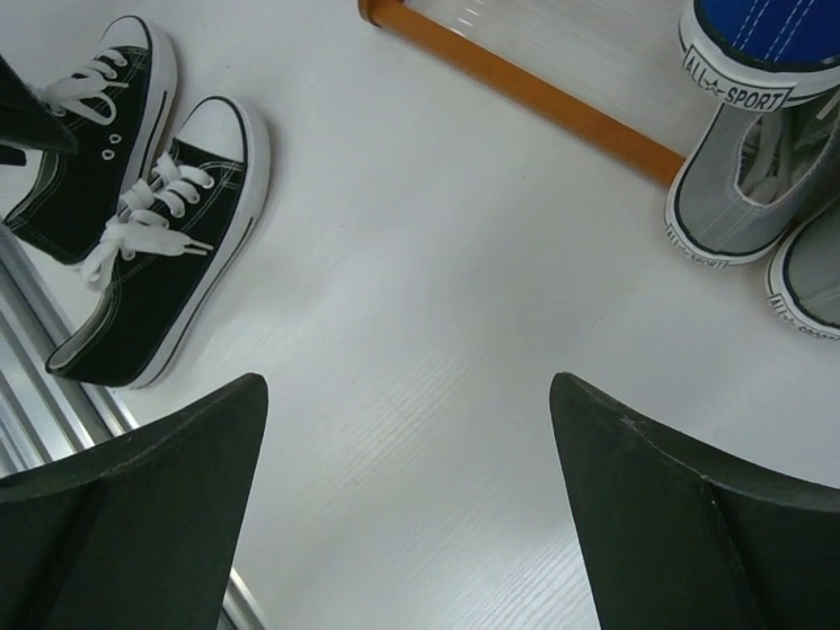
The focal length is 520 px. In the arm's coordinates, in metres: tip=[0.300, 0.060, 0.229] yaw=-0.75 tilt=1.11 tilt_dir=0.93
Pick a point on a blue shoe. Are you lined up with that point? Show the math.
Blue shoe: pixel (765, 55)
Where the gripper would land if lowered straight down: (476, 417)
Gap right in the image ≈ 0.118 m
Gap up in the image ≈ 0.113 m
Image right, in the arm's axes = (cos(yaw), sin(yaw)) = (cos(-0.75), sin(-0.75)) = (0.732, -0.682)
Image up, in the arm's axes = (-sin(yaw), cos(yaw)) = (0.682, 0.732)
Move = gap right · image right + gap up · image up = 0.118 · (0.732, -0.682) + 0.113 · (0.682, 0.732) = (0.163, 0.002) m
Target = tip + move = (0.300, 0.060) + (0.163, 0.002) = (0.463, 0.062) m
Distance to move = √(0.163² + 0.002²) = 0.163 m
Lined up (within 0.02 m)? 0.163 ≥ 0.02, so no
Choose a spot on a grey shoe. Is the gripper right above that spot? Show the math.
Grey shoe: pixel (756, 176)
Where the gripper would land if lowered straight down: (476, 417)
Gap right in the image ≈ 0.154 m
Gap up in the image ≈ 0.116 m
Image right, in the arm's axes = (cos(yaw), sin(yaw)) = (cos(-0.75), sin(-0.75)) = (0.732, -0.682)
Image up, in the arm's axes = (-sin(yaw), cos(yaw)) = (0.682, 0.732)
Move = gap right · image right + gap up · image up = 0.154 · (0.732, -0.682) + 0.116 · (0.682, 0.732) = (0.192, -0.020) m
Target = tip + move = (0.300, 0.060) + (0.192, -0.020) = (0.492, 0.040) m
Distance to move = √(0.192² + (-0.020)²) = 0.193 m
Lined up (within 0.02 m)? 0.193 ≥ 0.02, so no
